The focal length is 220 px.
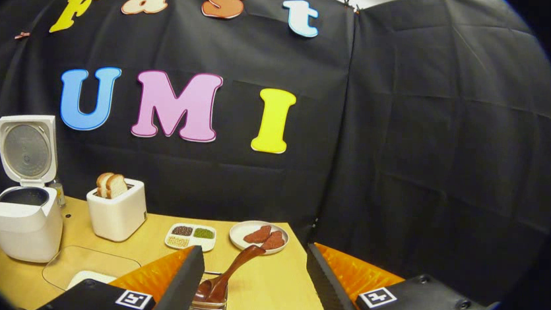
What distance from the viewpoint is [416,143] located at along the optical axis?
0.695 m

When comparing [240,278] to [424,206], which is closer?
[240,278]

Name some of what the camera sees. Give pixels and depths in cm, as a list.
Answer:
- toaster [117, 212]: 44.0 cm

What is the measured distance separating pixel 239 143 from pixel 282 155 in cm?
20.2

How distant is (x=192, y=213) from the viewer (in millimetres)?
828

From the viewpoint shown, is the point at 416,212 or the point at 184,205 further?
the point at 184,205

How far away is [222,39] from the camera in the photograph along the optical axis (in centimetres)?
76.1

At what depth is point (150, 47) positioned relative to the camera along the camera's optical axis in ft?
2.173

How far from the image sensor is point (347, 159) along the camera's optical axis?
38.04 inches

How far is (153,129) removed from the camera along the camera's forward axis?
73.0cm

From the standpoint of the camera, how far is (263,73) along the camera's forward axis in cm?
84.2

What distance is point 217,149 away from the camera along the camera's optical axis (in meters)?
0.826

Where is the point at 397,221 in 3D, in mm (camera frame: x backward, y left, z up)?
(-694, -486, -296)

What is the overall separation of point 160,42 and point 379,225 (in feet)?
4.134

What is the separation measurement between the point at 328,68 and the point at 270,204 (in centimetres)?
79.1

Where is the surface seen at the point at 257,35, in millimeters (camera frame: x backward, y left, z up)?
(-809, 70, 612)

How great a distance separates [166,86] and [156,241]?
64.7 cm

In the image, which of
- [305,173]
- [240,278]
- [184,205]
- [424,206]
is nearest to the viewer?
[240,278]
